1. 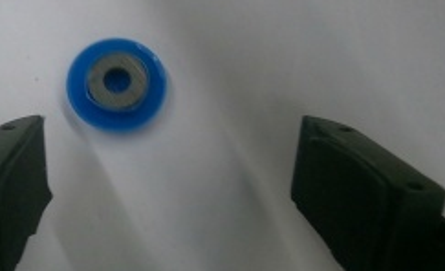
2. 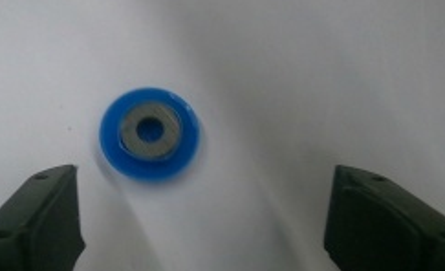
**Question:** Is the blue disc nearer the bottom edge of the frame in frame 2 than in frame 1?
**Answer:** yes

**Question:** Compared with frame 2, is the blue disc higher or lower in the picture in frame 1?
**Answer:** higher

